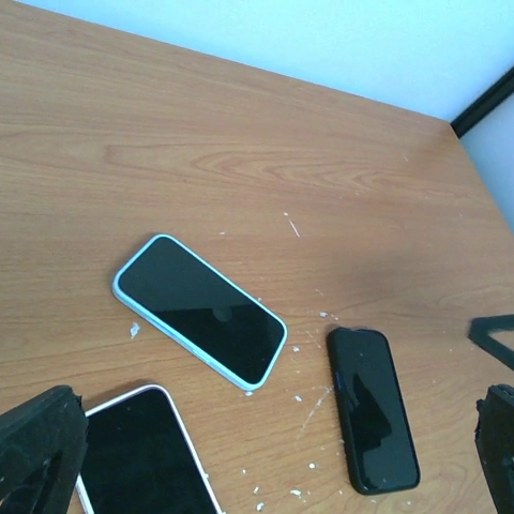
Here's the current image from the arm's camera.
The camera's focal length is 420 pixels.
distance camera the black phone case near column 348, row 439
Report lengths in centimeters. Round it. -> 37 cm.
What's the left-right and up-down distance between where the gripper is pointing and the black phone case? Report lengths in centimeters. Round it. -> 6 cm right and 23 cm down.
